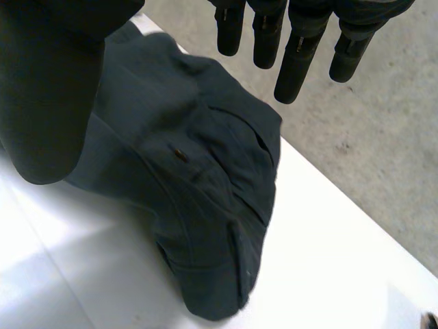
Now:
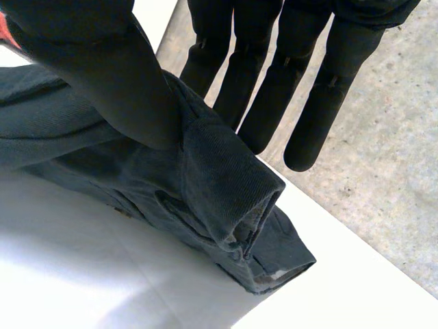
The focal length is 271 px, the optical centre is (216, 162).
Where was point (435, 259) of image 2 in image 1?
[435, 228]
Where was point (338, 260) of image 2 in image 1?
[329, 225]
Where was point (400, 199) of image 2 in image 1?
[406, 160]
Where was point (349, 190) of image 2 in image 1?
[347, 146]
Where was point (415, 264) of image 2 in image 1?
[412, 233]
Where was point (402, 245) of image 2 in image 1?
[400, 212]
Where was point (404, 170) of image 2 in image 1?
[416, 125]
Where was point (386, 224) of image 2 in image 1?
[385, 187]
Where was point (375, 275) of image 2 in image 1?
[368, 244]
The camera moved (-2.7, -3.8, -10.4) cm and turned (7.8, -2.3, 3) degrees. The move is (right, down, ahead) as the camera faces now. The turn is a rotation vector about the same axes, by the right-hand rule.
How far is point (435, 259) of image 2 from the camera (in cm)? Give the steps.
Match in image 1: (435, 228)
Lens distortion: small
With the camera's turn undone = (435, 228) rotated by (-7.8, 2.3, -3) degrees = (468, 259)
Disparity in x = 468 − 435 = 33 px
Pixels from centre = 468 − 216 = 252 px
Depth = (focal length × move right − pixels from centre × move ahead) / disparity = (271 × (-2.7) − 252 × (-10.4)) / 33 = (-731.7 − (-2620.8)) / 33 = 1889.1 / 33 = 57.2 cm
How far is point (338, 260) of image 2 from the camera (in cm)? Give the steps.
Match in image 1: (329, 225)
Lens distortion: small
With the camera's turn undone = (329, 225) rotated by (-7.8, 2.3, -3) degrees = (351, 260)
Disparity in x = 351 − 338 = 13 px
Pixels from centre = 351 − 216 = 135 px
Depth = (focal length × move right − pixels from centre × move ahead) / disparity = (271 × (-2.7) − 135 × (-10.4)) / 13 = (-731.7 − (-1404)) / 13 = 672.3 / 13 = 51.7 cm
